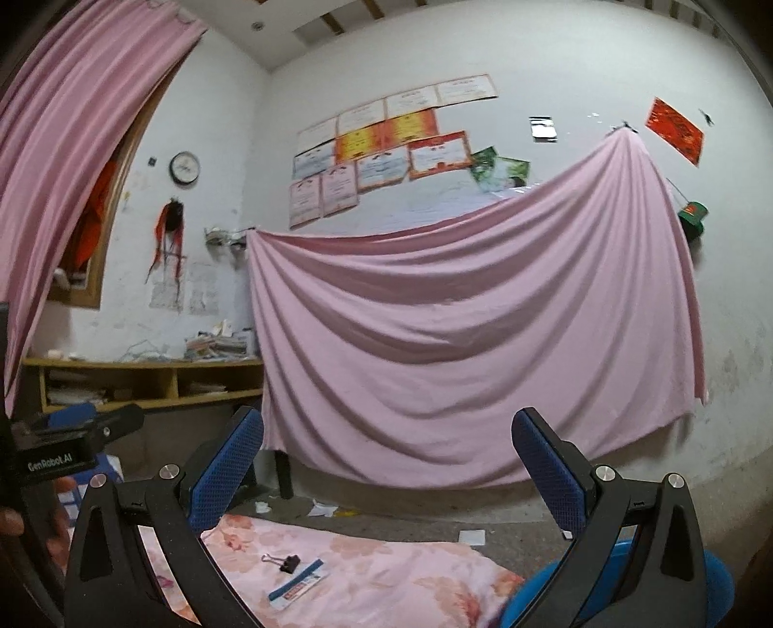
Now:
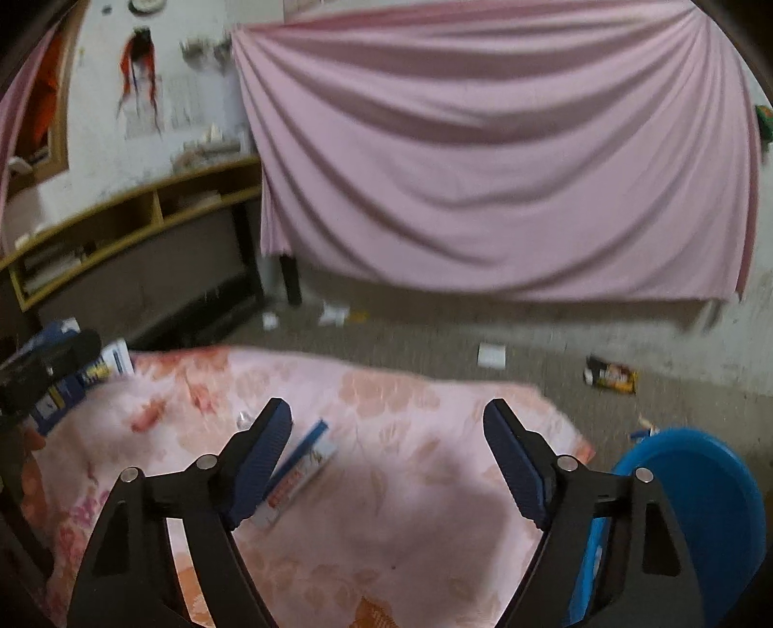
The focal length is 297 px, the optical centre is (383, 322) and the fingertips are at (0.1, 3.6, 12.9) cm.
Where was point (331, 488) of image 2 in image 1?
[325, 591]
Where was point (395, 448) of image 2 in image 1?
[364, 573]
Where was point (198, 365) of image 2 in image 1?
[229, 523]
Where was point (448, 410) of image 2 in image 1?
[397, 554]
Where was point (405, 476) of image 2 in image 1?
[368, 585]
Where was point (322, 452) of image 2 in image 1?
[319, 574]
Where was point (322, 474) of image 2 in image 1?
[319, 584]
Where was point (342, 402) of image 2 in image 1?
[332, 551]
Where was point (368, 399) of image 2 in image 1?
[348, 550]
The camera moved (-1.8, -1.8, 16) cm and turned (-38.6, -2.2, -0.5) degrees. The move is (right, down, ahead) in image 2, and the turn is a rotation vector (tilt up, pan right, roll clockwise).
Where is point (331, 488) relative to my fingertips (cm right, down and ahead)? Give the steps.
Same point in image 1: (325, 591)
Lens distortion: too large to triangulate
Depth by eye: about 15.8 cm
Right of the camera: about -3.1 cm
Down from the camera: about 10.1 cm
Offset = (right, down, depth) - fingertips = (-3.1, 10.1, 15.8) - (0.1, 3.6, 12.9) = (-3.2, 6.5, 2.9) cm
If I closed now, would that point be between the fingertips? no
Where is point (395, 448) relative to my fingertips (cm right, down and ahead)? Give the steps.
Same point in image 1: (364, 573)
Lens distortion: too large to triangulate
Depth by eye: about 17.6 cm
Right of the camera: about 0.8 cm
Down from the camera: about 8.0 cm
Offset = (right, down, depth) - fingertips = (0.8, 8.0, 17.6) - (0.1, 3.6, 12.9) = (0.7, 4.4, 4.7) cm
If I closed now, would that point be between the fingertips? no
